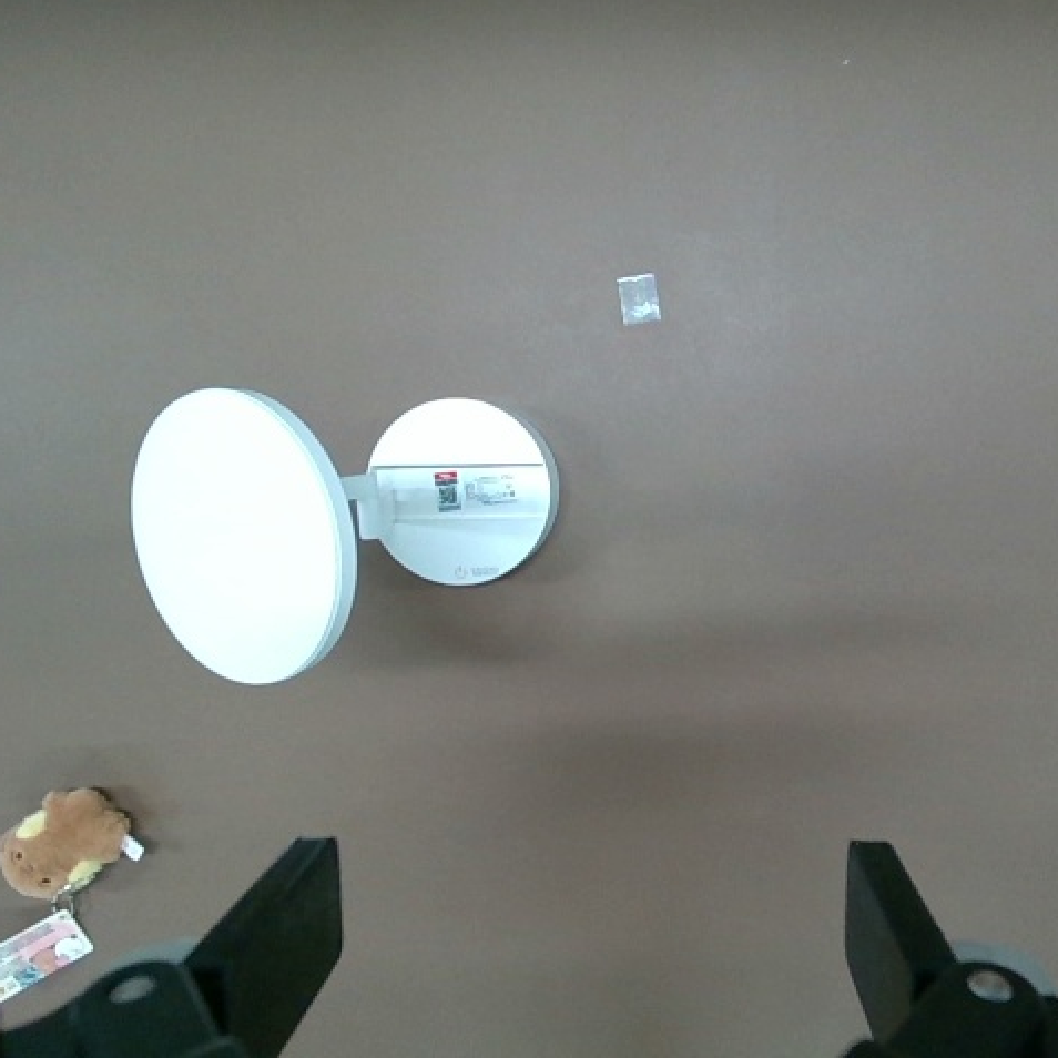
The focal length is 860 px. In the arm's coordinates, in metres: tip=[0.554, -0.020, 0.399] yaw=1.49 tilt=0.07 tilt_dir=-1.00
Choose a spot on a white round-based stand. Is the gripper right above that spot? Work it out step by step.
White round-based stand: at (240, 515)
Going straight down, the gripper lands at: (667, 550)
Gap right in the image ~ -0.156 m
Gap up in the image ~ 0.050 m
Image right, in the arm's axes = (cos(yaw), sin(yaw)) = (cos(1.49), sin(1.49)) = (0.081, 0.997)
Image up, in the arm's axes = (-sin(yaw), cos(yaw)) = (-0.997, 0.081)
Move = gap right * image right + gap up * image up = -0.156 * (0.081, 0.997) + 0.050 * (-0.997, 0.081) = (-0.062, -0.151) m
New position = tip + move = (0.554, -0.020) + (-0.062, -0.151) = (0.492, -0.171) m
Length of the move = sqrt((-0.062)**2 + (-0.151)**2) = 0.163 m
Lined up (within 0.02 m)? 0.163 >= 0.02, so no
